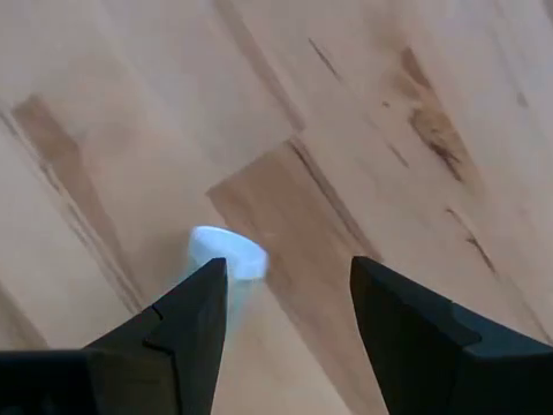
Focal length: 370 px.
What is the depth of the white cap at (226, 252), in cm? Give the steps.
Physical span: about 3.0 cm
Edge pixels: (189, 242), (267, 264)
Apparent span = sqrt((267 - 189)^2 + (264 - 242)^2) = 81 px
Distance = focal length * physical span / apparent span = 370 * 3.0 / 81 = 13.7 cm
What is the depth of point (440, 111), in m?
0.134
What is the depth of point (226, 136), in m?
0.137
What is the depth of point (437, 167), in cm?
13.7
